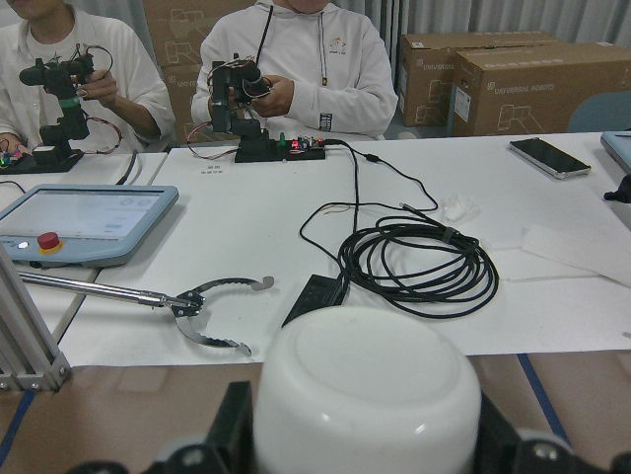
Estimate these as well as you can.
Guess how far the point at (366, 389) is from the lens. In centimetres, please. Roughly 10.9 cm.
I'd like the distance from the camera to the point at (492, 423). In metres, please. About 0.123 m.
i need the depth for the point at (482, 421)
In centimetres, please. Estimated at 12.5 cm.
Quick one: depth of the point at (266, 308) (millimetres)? The depth is 626 mm.
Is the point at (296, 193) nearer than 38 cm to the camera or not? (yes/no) no
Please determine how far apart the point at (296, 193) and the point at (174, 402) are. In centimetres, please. Straight line: 51.7 cm.
